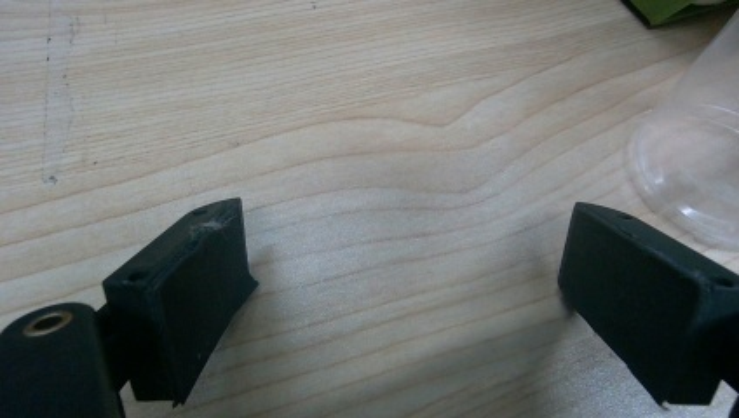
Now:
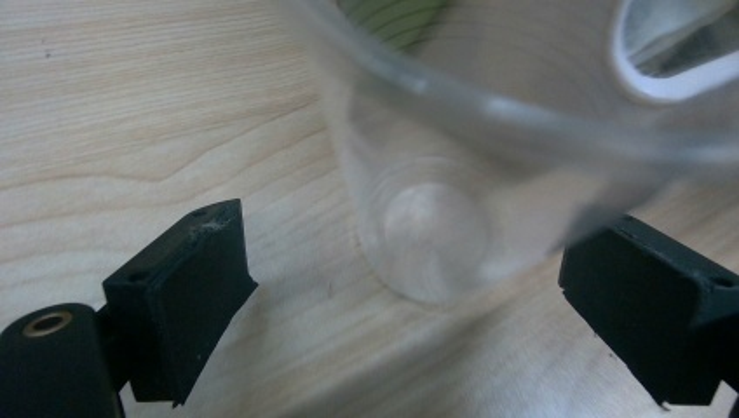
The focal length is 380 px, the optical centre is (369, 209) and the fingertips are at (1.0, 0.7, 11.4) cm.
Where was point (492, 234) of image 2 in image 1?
out of view
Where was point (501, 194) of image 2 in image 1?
out of view
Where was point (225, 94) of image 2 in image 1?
[487, 45]
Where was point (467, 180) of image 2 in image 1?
out of view
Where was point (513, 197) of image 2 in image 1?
out of view
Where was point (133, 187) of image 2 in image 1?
[419, 131]
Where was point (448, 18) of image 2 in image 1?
out of view
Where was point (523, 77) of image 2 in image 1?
out of view
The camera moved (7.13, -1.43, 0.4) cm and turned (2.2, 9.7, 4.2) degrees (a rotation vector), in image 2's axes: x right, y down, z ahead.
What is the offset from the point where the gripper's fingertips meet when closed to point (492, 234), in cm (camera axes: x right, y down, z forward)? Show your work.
Same point in image 1: out of view, so can't triangulate
Depth by eye ~ 11.1 cm
Right of the camera = (x - centre x) * depth / focal length = (492 - 369) * 11.1 / 380 = 3.6 cm
Down from the camera = (y - centre y) * depth / focal length = (234 - 209) * 11.1 / 380 = 0.7 cm
Offset = (right, down, depth) - fingertips = (3.6, 0.7, 11.1) - (1.0, 0.7, 11.4) = (2.6, 0.0, -0.3) cm
Would the fingertips close on that exact spot? maybe
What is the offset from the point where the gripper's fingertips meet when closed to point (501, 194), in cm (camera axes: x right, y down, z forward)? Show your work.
Same point in image 1: out of view, so can't triangulate
Depth by eye ~ 11.4 cm
Right of the camera = (x - centre x) * depth / focal length = (501 - 369) * 11.4 / 380 = 4.0 cm
Down from the camera = (y - centre y) * depth / focal length = (194 - 209) * 11.4 / 380 = -0.5 cm
Offset = (right, down, depth) - fingertips = (4.0, -0.5, 11.4) - (1.0, 0.7, 11.4) = (3.0, -1.2, 0.0) cm
Would the fingertips close on that exact spot? maybe
